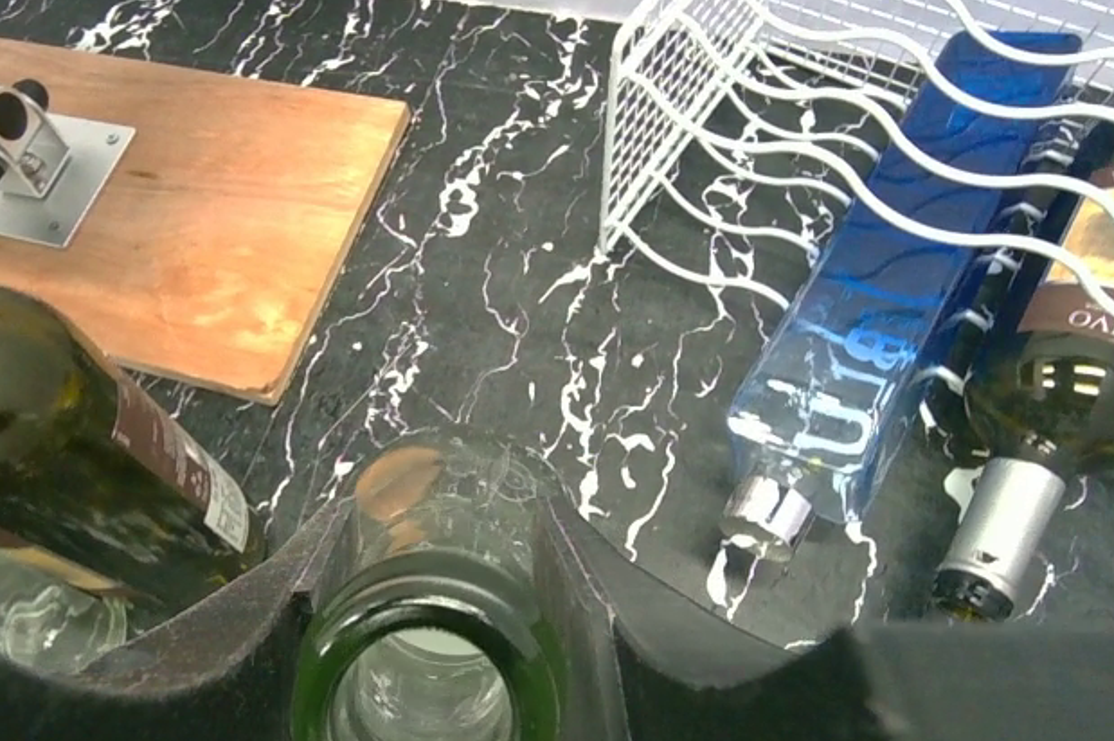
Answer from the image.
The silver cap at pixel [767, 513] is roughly 3 centimeters across.
